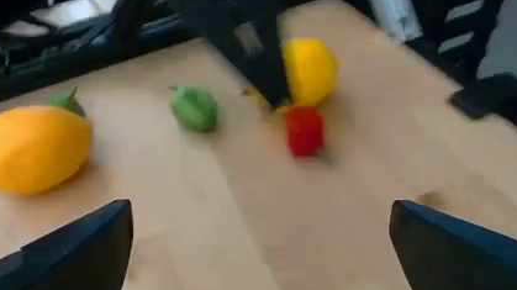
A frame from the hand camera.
> In 3D, how far are the fingertips from the yellow lemon located at [31, 145]?
19.5 cm
> In 3D, how far are the fingertips from the red pepper?
16.3 cm
